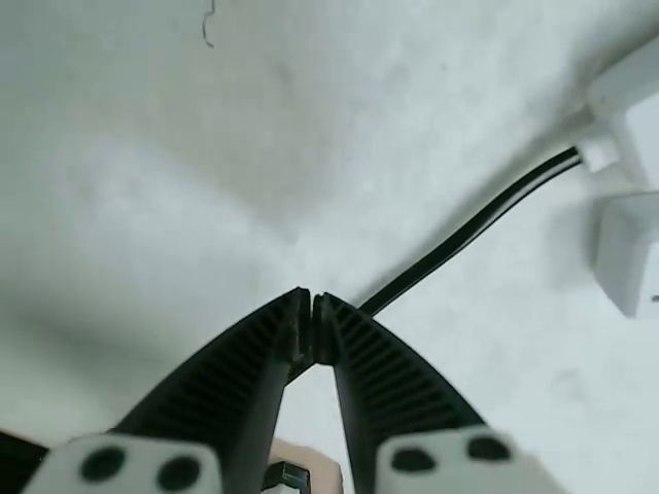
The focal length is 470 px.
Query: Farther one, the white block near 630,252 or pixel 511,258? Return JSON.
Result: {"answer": "pixel 511,258"}
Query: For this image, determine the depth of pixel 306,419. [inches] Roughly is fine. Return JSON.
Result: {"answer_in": 7}
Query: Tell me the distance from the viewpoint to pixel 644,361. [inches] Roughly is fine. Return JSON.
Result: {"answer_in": 6}
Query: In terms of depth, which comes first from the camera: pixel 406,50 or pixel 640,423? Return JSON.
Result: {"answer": "pixel 406,50"}
